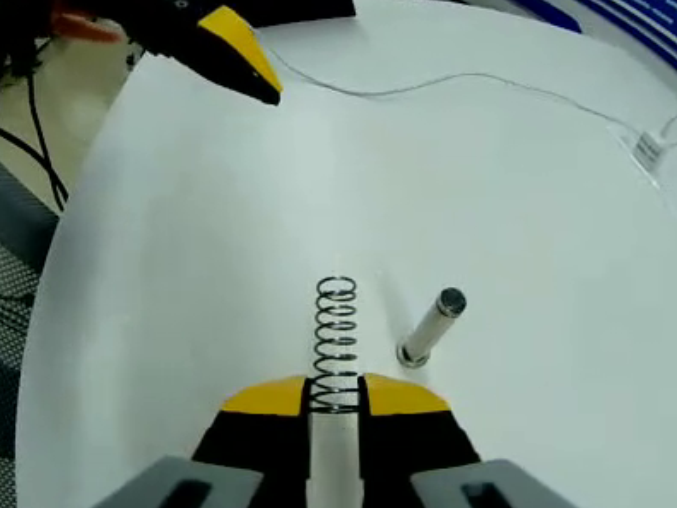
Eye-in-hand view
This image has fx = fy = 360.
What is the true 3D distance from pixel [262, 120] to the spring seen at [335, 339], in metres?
0.194 m.
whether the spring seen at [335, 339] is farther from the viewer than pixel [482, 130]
Nope.
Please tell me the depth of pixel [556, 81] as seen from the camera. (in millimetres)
407 mm.
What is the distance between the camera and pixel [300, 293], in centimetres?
19.3 cm.
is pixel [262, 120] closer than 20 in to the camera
Yep.
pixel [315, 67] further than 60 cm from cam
Nope.
